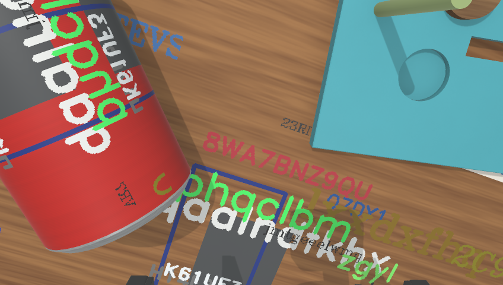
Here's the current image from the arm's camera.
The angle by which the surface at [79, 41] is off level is 47°.
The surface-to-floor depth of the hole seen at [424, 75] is 0.4 centimeters.
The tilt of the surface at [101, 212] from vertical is 75°.
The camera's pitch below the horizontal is 73°.
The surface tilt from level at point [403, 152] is 0°.
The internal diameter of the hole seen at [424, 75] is 2.8 centimeters.
